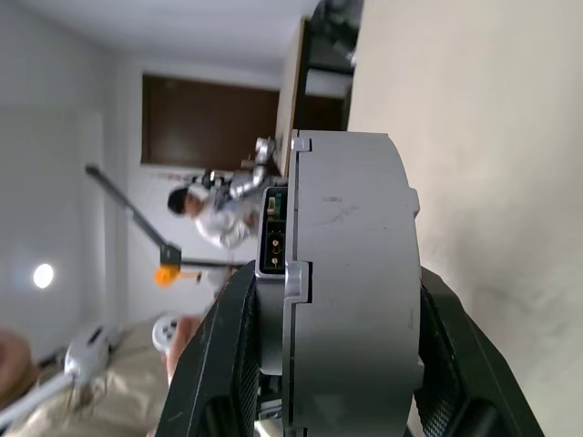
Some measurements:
How far from the camera would you say the point at (219, 325) is? Report lengths in cm.
Answer:
7 centimeters
the depth at the point at (316, 249)? Report lengths in cm.
Answer:
7 centimeters
depth of the point at (538, 320)
Report lengths in cm.
Answer:
21 centimeters
